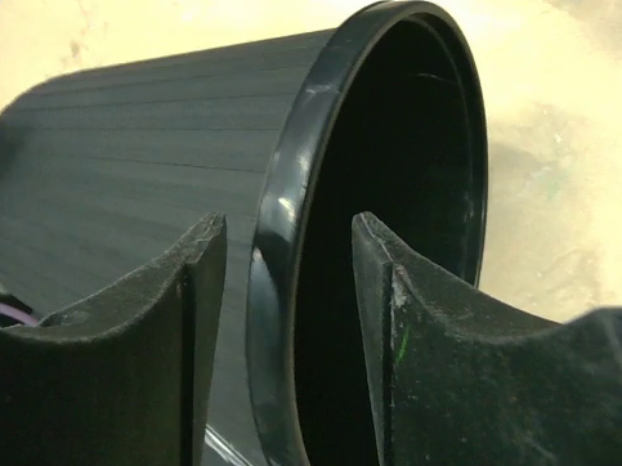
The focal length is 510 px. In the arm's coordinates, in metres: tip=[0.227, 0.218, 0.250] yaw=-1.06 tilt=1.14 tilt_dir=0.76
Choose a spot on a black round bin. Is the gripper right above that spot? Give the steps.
Black round bin: at (303, 131)
Spot straight below the gripper: (289, 221)
Gap right in the image ≈ 0.003 m
Gap up in the image ≈ 0.028 m
Image right, in the arm's axes = (cos(yaw), sin(yaw)) = (cos(-1.06), sin(-1.06)) = (0.489, -0.872)
Image up, in the arm's axes = (-sin(yaw), cos(yaw)) = (0.872, 0.489)
Move = gap right × image right + gap up × image up = 0.003 × (0.489, -0.872) + 0.028 × (0.872, 0.489) = (0.026, 0.011) m
Goal = tip + move = (0.227, 0.218) + (0.026, 0.011) = (0.253, 0.229) m
Distance to move = √(0.026² + 0.011²) = 0.028 m
Lined up (within 0.02 m)? 0.028 ≥ 0.02, so no
